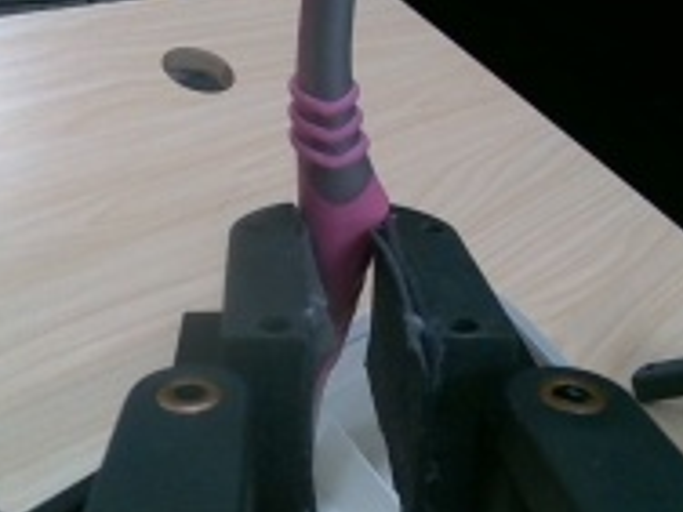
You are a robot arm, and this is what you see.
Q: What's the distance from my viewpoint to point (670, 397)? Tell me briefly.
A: Maybe 432mm.
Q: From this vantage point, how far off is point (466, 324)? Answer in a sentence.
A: Its depth is about 82mm.
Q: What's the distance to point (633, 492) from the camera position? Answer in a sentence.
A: Its depth is about 63mm.
